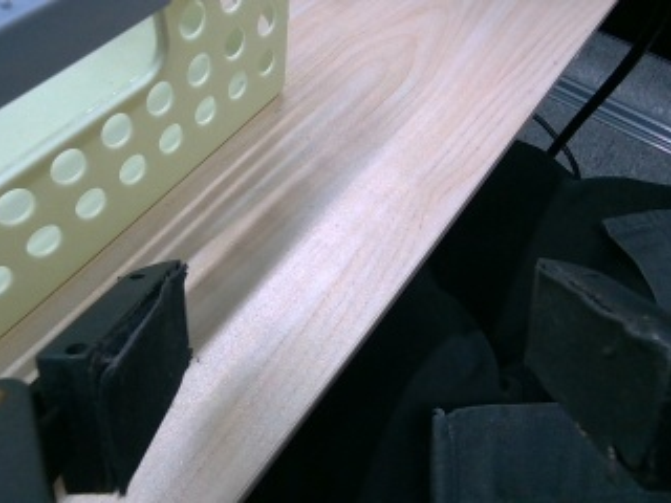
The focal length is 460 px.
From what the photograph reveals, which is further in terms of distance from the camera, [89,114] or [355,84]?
[355,84]

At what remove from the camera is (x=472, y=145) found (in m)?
0.17

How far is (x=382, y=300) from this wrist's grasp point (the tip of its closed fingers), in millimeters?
29

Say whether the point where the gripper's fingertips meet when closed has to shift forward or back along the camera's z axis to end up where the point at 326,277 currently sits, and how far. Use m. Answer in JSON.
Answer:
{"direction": "forward", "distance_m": 0.028}

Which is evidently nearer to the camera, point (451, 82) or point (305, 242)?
point (305, 242)

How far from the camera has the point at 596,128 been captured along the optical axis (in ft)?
4.20

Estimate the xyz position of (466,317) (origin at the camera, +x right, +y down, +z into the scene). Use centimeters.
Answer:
(6.8, 3.5, 24.0)

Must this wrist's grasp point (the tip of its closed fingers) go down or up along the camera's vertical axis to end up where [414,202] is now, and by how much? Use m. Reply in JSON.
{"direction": "up", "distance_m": 0.025}

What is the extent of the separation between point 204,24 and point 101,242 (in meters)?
0.07

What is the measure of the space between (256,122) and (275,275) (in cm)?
6.5

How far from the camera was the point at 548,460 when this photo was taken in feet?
0.60

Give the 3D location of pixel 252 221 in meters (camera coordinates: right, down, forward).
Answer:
(-0.027, -0.010, 0.149)

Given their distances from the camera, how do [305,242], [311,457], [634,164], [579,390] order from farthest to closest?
[634,164] → [311,457] → [305,242] → [579,390]

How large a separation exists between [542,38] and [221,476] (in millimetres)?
223

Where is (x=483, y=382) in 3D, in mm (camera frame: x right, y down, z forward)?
(65, 58, 201)

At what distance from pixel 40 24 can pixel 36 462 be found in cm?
6.4

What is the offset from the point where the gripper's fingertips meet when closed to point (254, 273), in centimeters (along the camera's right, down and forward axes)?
(-3.1, -0.1, 2.7)

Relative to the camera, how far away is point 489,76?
0.20m

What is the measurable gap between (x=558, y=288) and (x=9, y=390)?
0.09m

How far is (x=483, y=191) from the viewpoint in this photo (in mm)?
308

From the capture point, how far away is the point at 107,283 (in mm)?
133

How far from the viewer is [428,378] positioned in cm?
19.4

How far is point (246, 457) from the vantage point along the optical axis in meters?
0.12

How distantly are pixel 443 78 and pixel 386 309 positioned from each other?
0.11 meters

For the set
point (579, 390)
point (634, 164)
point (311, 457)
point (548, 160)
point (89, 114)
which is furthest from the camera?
point (634, 164)

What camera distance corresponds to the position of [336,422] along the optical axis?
18.8 centimetres

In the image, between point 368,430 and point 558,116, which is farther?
point 558,116
